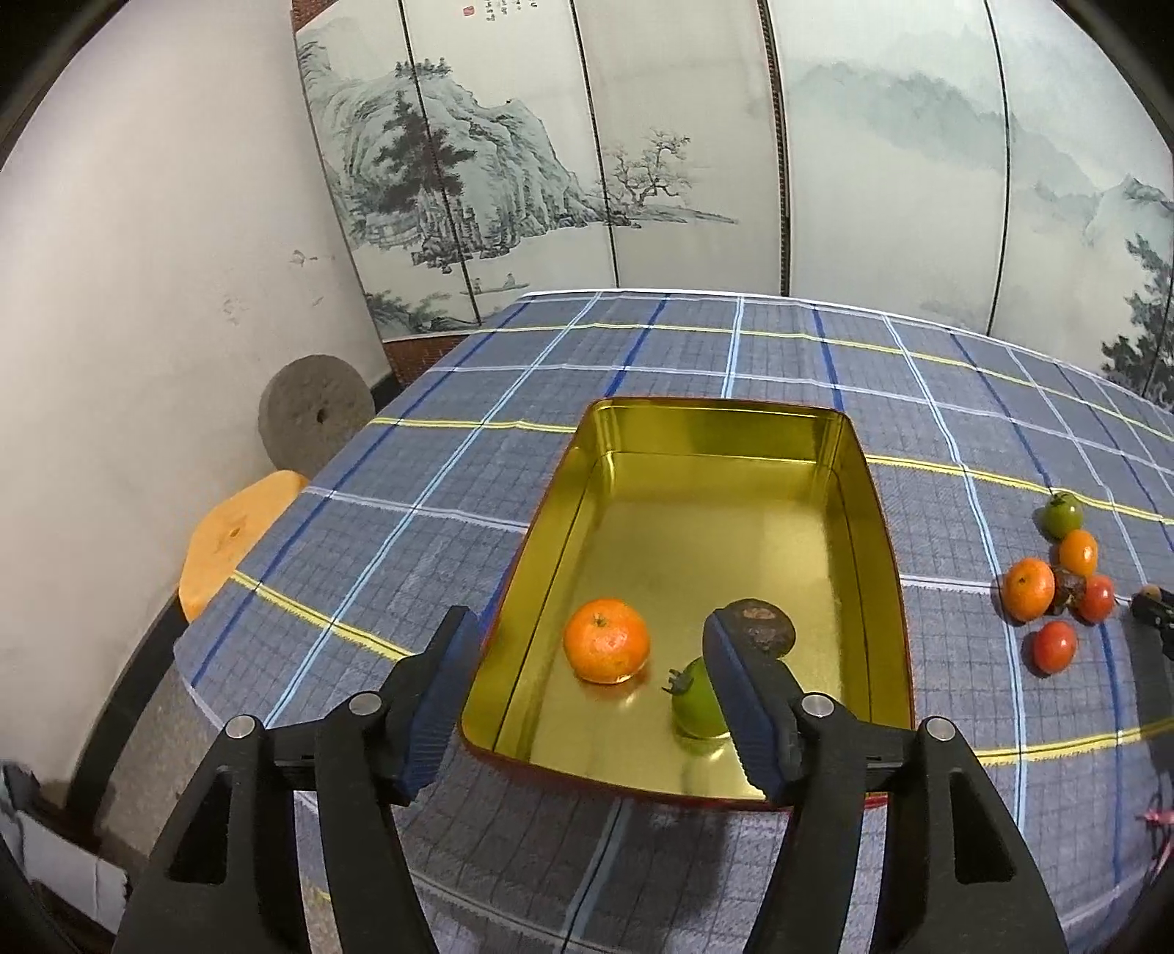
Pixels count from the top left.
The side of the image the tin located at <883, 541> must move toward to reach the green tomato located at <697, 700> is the left.
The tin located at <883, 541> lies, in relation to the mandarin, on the right side of it in the image.
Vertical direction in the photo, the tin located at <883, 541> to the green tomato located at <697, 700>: down.
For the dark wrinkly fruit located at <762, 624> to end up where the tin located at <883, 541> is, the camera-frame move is 0.064 m right, 0.036 m up and 0.004 m back.
